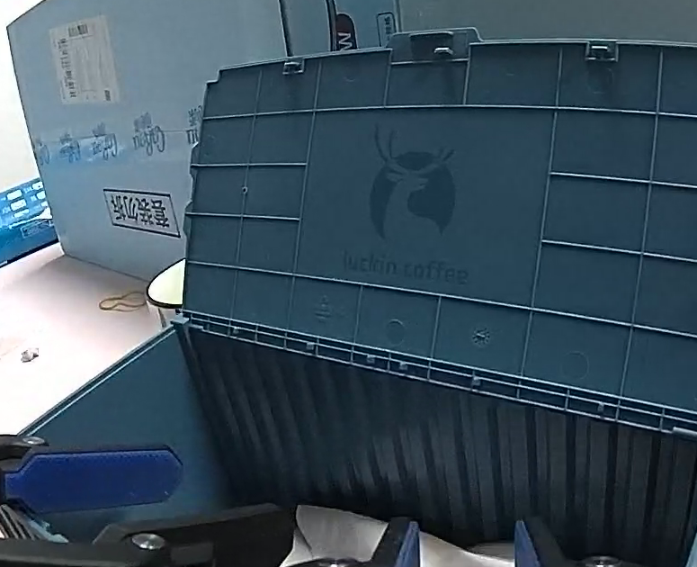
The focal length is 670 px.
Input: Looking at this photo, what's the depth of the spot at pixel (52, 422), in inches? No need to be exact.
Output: The camera is 9 in from the spot at pixel (52, 422).
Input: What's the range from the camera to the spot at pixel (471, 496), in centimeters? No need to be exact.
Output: I'd estimate 21 cm.
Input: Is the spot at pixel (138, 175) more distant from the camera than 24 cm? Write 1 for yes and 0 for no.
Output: 1
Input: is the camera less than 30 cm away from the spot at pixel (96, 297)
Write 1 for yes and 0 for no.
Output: 0
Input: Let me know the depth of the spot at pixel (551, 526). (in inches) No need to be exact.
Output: Somewhere near 8 in.
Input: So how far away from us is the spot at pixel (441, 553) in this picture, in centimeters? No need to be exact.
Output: The spot at pixel (441, 553) sits about 21 cm away.
